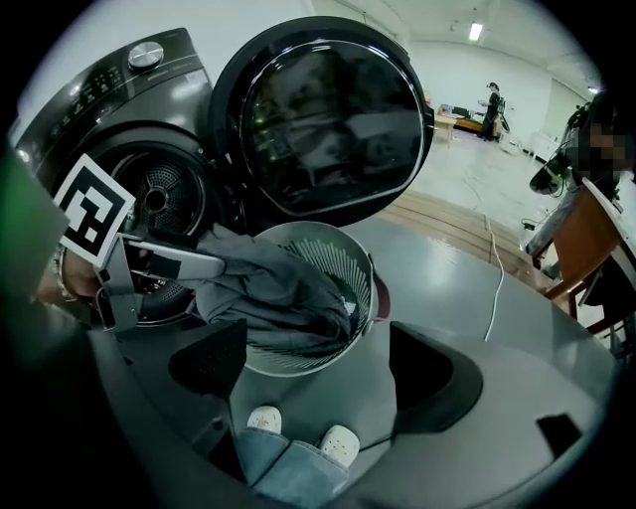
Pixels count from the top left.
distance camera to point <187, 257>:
12.2 cm
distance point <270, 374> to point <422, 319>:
47.3 cm
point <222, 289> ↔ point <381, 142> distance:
45.2 cm
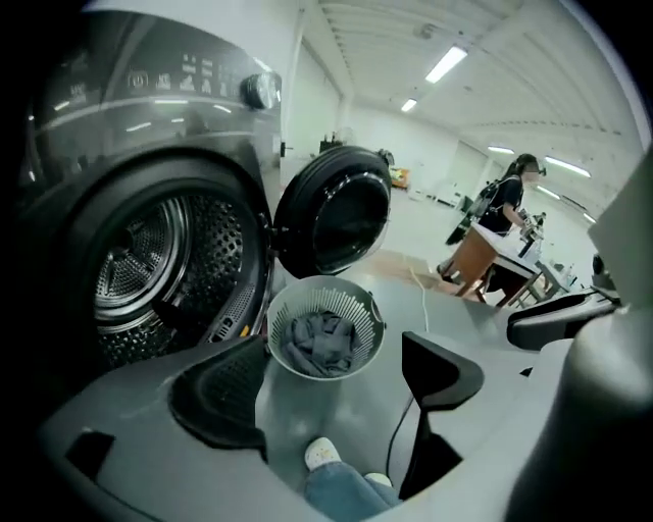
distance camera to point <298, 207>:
33.9 cm
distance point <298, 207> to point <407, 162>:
603.4 cm
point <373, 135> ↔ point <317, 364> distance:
614.9 cm
